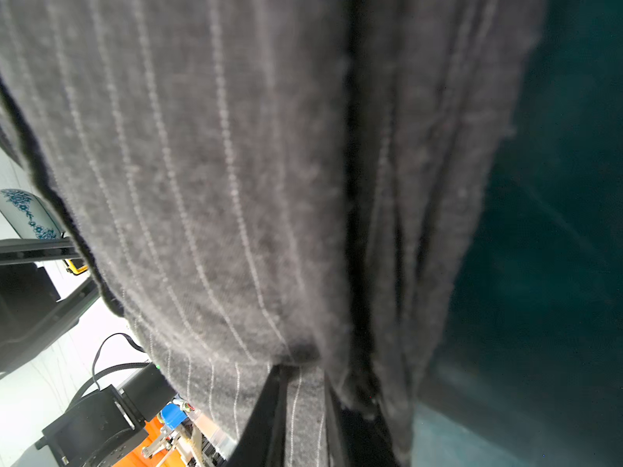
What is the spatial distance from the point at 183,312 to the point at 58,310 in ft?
0.390

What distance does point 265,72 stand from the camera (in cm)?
4.2

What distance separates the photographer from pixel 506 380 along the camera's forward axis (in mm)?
64

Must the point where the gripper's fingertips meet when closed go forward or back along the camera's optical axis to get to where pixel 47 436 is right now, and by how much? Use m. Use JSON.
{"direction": "forward", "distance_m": 0.203}

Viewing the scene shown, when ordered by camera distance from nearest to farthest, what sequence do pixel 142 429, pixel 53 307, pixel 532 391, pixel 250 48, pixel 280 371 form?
pixel 250 48 < pixel 532 391 < pixel 280 371 < pixel 53 307 < pixel 142 429

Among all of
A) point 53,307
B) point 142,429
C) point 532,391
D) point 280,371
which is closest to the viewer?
point 532,391

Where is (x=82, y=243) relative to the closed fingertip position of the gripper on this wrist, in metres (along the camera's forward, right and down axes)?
(0.009, -0.090, -0.044)

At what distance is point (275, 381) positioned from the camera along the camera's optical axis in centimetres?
8.1

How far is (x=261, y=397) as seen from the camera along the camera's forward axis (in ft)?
0.248

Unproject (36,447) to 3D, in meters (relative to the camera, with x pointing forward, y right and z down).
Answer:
(0.290, -0.314, 0.227)

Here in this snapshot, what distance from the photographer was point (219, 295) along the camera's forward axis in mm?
82

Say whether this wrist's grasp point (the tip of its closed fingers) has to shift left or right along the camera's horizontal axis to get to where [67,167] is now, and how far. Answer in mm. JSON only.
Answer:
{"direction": "left", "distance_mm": 59}

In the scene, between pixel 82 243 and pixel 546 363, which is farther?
pixel 82 243

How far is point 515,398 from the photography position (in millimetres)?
65

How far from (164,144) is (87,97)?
0.020 metres

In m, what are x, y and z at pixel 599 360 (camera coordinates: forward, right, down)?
(0.050, 0.052, 0.022)

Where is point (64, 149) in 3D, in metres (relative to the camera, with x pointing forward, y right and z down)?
(0.062, -0.062, -0.020)

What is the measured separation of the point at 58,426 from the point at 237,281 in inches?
16.51

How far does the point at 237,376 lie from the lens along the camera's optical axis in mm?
108

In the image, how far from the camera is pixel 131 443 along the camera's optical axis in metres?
0.345

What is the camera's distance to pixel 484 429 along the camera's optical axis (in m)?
0.075

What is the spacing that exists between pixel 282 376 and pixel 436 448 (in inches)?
2.28

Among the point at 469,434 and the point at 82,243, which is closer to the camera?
the point at 469,434

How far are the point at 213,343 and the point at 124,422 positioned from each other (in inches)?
14.77

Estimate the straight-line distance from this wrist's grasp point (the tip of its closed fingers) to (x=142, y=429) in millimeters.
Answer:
400

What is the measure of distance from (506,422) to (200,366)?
0.115 m

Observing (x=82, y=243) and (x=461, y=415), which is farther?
(x=82, y=243)
